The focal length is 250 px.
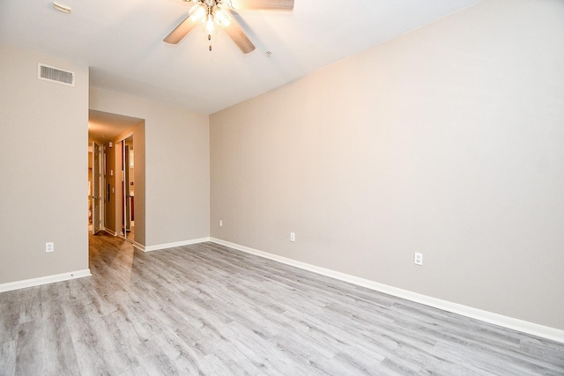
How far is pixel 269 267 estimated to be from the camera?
11.9ft

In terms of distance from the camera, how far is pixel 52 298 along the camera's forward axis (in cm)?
258

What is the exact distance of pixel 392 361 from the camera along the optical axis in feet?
5.44

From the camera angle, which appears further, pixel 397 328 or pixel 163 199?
pixel 163 199

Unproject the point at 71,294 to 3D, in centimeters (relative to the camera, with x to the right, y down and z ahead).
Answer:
(-222, 113, 267)

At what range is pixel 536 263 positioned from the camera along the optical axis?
1.94 metres

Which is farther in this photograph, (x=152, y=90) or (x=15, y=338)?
(x=152, y=90)

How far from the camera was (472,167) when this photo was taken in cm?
221

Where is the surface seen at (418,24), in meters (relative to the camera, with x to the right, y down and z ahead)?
(1.32, -1.58, 2.45)

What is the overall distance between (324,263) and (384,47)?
2.65 metres

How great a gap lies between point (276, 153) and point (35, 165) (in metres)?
2.97

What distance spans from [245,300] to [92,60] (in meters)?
3.37

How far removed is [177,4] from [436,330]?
346 cm

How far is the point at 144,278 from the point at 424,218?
3288mm

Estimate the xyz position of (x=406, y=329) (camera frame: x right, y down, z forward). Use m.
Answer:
(1.00, 1.14, 2.03)

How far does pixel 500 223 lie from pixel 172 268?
12.3ft

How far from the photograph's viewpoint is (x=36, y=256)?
294cm

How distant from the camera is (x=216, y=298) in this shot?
261 centimetres

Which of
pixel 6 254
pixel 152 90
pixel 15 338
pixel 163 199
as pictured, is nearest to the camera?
pixel 15 338

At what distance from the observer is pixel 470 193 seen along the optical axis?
7.29 ft

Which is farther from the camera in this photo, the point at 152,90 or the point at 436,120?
the point at 152,90

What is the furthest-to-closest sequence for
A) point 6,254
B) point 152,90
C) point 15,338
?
point 152,90 > point 6,254 > point 15,338

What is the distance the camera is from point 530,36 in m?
1.97
